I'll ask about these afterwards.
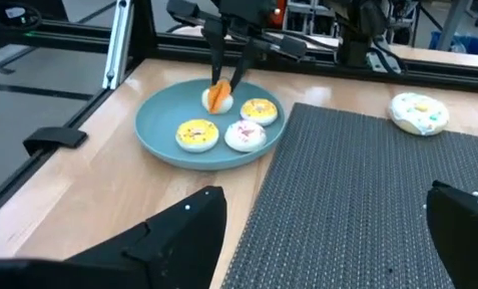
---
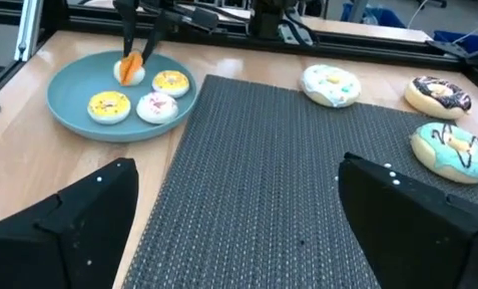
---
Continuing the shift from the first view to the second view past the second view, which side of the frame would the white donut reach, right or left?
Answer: Left.
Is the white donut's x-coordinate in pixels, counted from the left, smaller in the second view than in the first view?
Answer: Yes.
